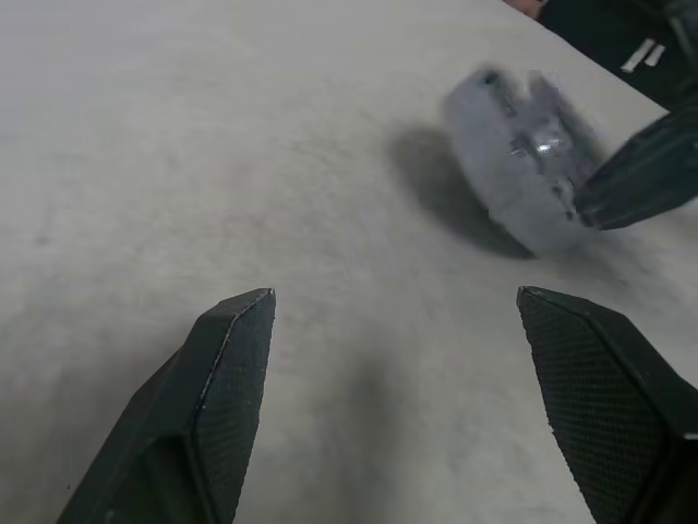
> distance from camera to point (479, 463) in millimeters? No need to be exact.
approx. 121 millimetres
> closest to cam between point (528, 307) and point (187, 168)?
point (528, 307)
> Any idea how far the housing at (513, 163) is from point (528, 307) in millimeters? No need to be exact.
approx. 90 millimetres
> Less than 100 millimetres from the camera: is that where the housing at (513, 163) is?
no
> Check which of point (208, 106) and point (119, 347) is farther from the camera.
point (208, 106)
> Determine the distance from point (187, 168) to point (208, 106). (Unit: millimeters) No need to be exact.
approx. 45 millimetres
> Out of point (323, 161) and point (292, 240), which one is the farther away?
point (323, 161)
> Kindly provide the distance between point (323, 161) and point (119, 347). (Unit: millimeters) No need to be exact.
approx. 115 millimetres
